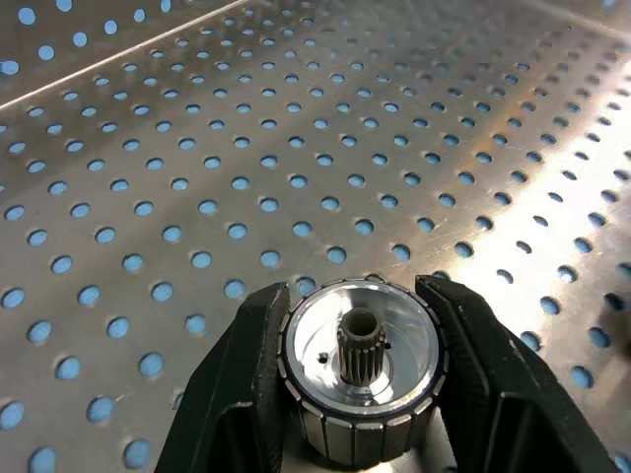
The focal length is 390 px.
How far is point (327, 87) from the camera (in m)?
0.201
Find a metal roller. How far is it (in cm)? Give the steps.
Location: (360, 368)
Endpoints: (291, 395), (442, 342)
Apparent size = sqrt((442 - 291)^2 + (395 - 342)^2) = 160 px
True size ≈ 3.4 cm
Depth = focal length * true size / apparent size = 390 * 3.4 / 160 = 8.3 cm
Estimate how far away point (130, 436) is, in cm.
10.7
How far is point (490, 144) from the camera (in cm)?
18.3
